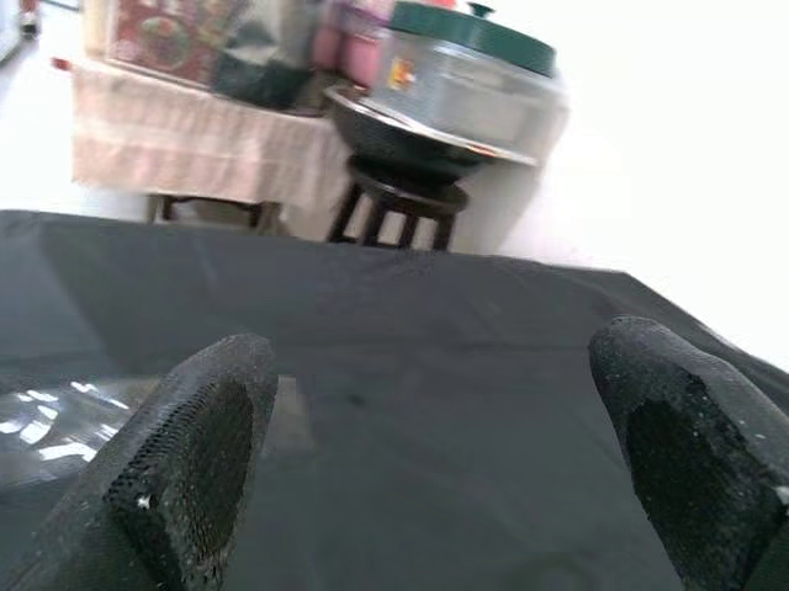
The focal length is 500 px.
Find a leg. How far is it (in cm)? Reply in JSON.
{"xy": [351, 208], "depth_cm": 102.8}
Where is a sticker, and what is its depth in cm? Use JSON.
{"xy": [401, 74], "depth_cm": 83.6}
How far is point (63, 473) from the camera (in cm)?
21.7
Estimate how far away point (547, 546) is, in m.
0.26
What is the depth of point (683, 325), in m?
0.67
